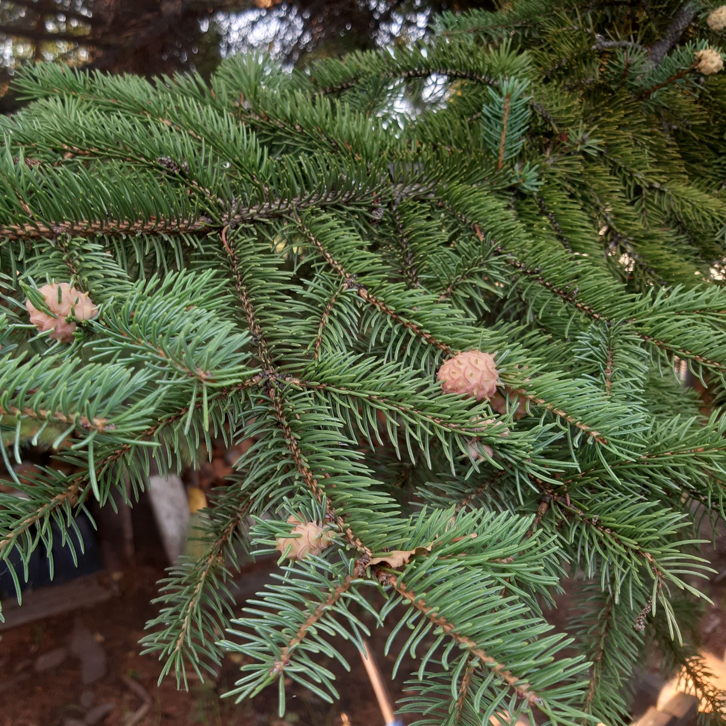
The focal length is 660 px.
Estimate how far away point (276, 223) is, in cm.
32.7
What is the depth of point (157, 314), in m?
0.240
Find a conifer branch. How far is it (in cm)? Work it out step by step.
Location: (459, 638)
Opposite edges: (377, 570), (540, 704)
Size in pixels = √((540 - 377)² + (704 - 570)²) = 211 px
Real size ≈ 7.4 cm
Distance from the camera = focal length × real size / size in pixels = 660 × 7.4 / 211 = 23.1 cm
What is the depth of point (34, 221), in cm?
28.2
